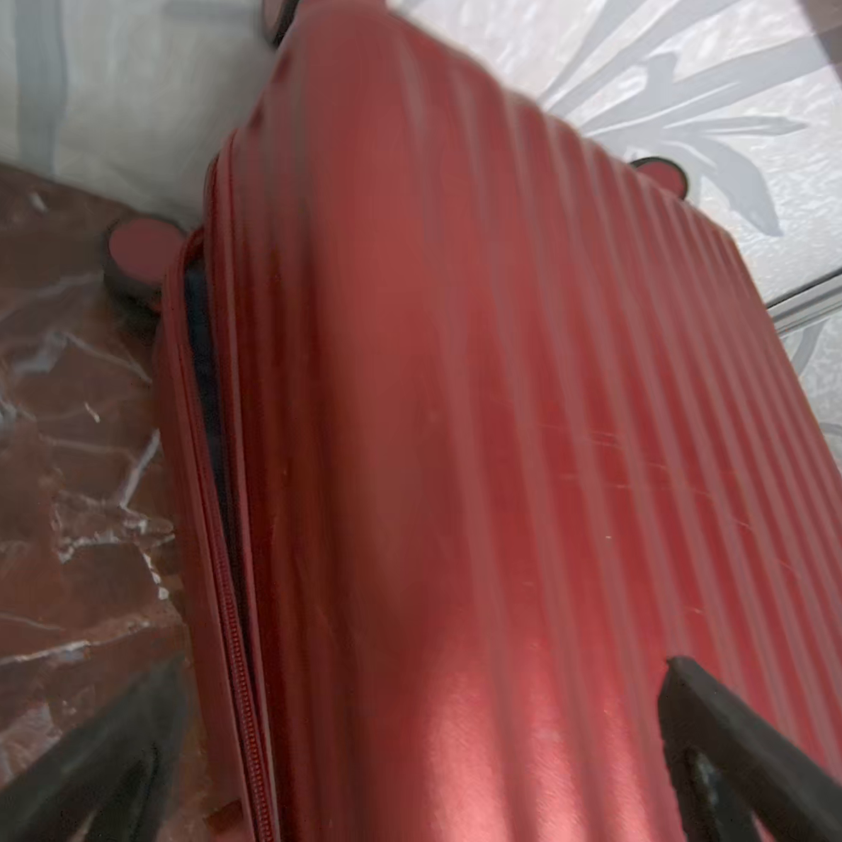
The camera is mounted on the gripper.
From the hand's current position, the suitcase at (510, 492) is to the right.
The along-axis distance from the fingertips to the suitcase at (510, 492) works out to 6.2 centimeters.
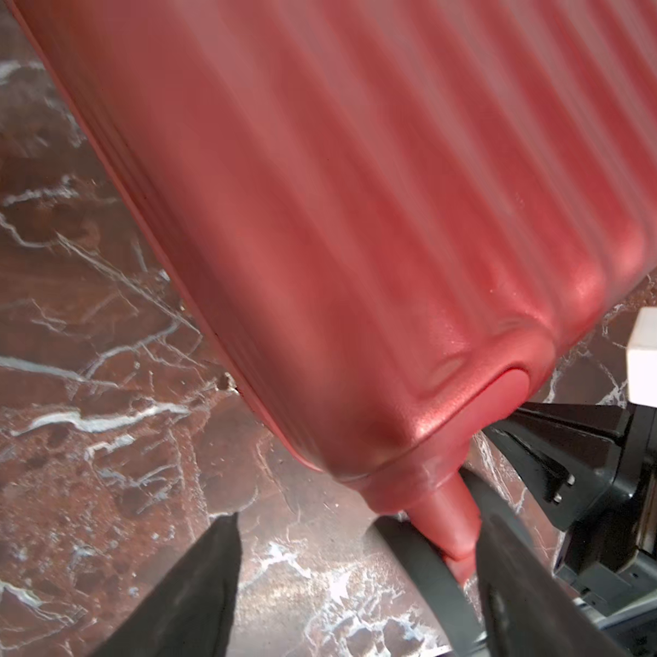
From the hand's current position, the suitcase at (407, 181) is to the right.
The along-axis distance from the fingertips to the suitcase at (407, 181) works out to 7.4 centimeters.
